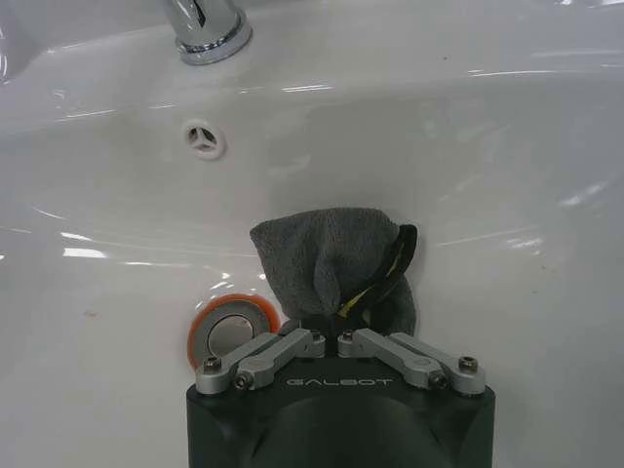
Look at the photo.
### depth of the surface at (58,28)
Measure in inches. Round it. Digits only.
12

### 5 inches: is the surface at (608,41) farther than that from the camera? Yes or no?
yes

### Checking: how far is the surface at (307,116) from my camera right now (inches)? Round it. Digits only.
8

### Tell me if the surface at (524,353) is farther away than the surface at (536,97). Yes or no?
yes

